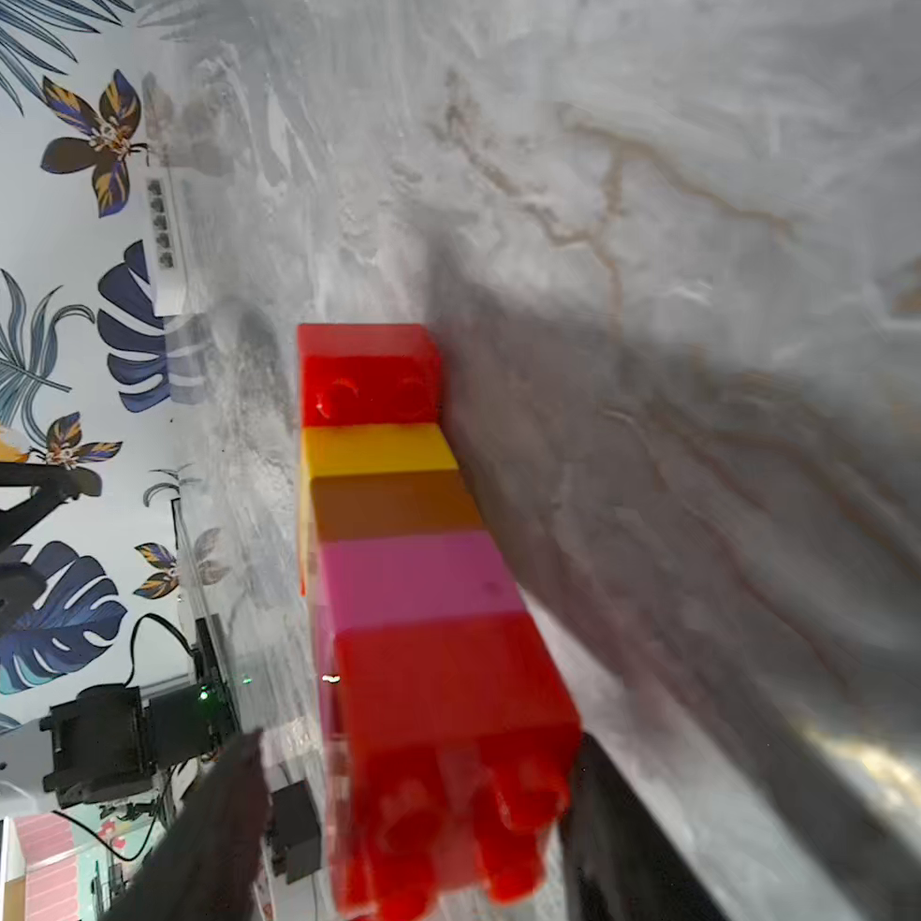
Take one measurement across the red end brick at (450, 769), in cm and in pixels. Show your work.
Physical size ≈ 3.1 cm
Edges: (339, 782), (574, 756)
Size in pixels = √((574 − 339)² + (782 − 756)²) = 236 px
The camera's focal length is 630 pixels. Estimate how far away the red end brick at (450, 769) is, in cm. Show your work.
Distance from the camera = focal length × physical size ÷ size in pixels = 630 × 3.1 ÷ 236 = 8.3 cm
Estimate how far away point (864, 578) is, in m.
0.072
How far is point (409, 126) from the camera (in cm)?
15.0
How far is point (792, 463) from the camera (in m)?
0.078
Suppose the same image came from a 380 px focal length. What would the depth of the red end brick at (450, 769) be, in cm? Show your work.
Distance from the camera = focal length × physical size ÷ size in pixels = 380 × 3.1 ÷ 236 = 5.0 cm
